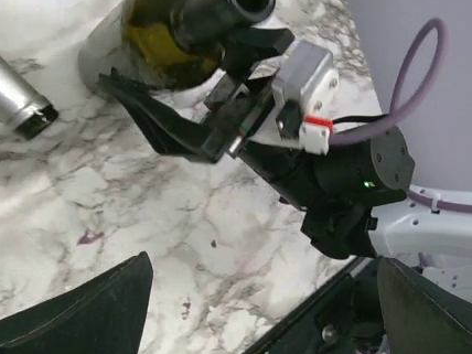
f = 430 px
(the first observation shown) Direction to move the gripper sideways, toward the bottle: left.
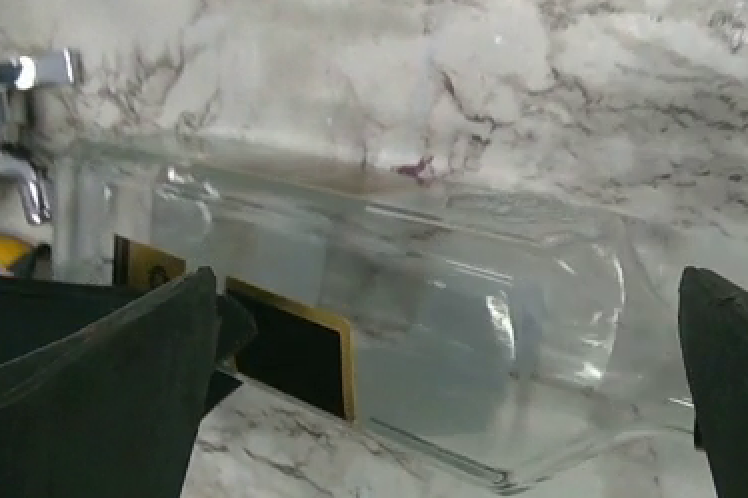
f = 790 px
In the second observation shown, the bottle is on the right.
